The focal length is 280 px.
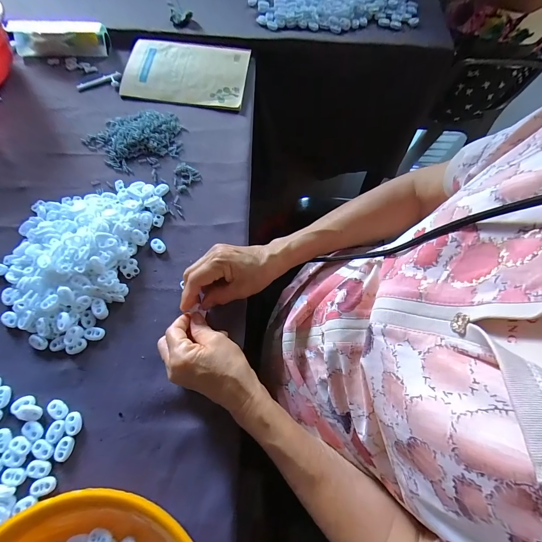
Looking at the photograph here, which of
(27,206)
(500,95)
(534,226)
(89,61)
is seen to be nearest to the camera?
(534,226)

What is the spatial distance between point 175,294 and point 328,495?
0.264 metres

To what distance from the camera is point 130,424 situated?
0.982ft

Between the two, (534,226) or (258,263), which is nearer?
(534,226)

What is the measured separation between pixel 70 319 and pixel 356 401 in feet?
1.067

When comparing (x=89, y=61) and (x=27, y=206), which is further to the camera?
(x=89, y=61)

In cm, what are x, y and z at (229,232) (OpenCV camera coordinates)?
(-5.8, -5.4, 39.0)

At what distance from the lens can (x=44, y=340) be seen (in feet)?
1.055

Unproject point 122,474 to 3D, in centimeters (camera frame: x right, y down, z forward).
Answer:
(-15.3, 20.9, 28.5)

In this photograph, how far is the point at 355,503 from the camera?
239mm

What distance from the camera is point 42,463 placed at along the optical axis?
0.926ft

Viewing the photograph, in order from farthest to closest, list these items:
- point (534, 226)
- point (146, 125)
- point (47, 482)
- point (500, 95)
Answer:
point (500, 95) → point (146, 125) → point (47, 482) → point (534, 226)

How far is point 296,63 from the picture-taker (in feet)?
1.804

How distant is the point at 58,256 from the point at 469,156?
1.530 ft

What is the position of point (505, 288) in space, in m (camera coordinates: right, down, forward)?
(0.135, 0.010, 0.159)

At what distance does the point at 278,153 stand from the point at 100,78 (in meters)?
0.416

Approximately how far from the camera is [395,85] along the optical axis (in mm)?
582

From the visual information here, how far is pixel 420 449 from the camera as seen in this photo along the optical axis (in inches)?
6.52

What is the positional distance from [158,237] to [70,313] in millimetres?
137

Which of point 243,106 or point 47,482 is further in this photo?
point 243,106

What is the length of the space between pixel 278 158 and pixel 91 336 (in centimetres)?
63.5

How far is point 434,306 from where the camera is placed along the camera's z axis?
0.626 feet

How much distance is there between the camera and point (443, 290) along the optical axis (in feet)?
0.626
